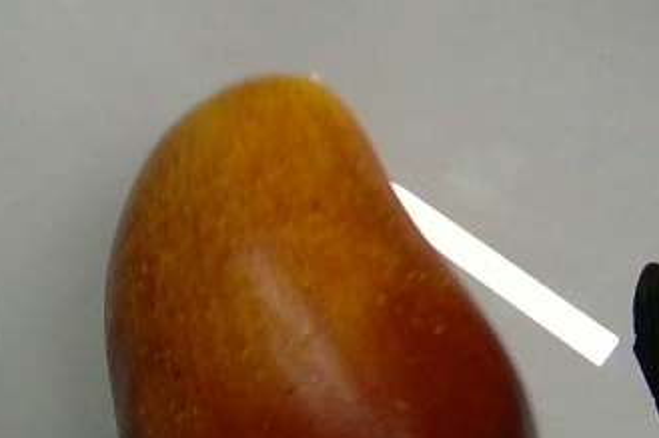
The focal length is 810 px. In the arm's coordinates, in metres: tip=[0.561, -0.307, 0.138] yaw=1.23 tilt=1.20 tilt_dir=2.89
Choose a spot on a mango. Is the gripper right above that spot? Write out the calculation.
Mango: at (313, 355)
Where the gripper would land: (317, 332)
Gap right in the picture: about -0.001 m
Gap up in the picture: about -0.003 m
Picture right, in the arm's axes = (cos(yaw), sin(yaw)) = (cos(1.23), sin(1.23)) = (0.334, 0.942)
Picture up, in the arm's axes = (-sin(yaw), cos(yaw)) = (-0.942, 0.334)
Move = gap right * picture right + gap up * picture up = -0.001 * (0.334, 0.942) + (-0.003) * (-0.942, 0.334) = (0.002, -0.002) m
Target = tip + move = (0.561, -0.307) + (0.002, -0.002) = (0.563, -0.309) m
Length of the move = sqrt(0.002^2 + (-0.002)^2) = 0.003 m
Lined up (within 0.02 m)? 0.003 < 0.02, so yes
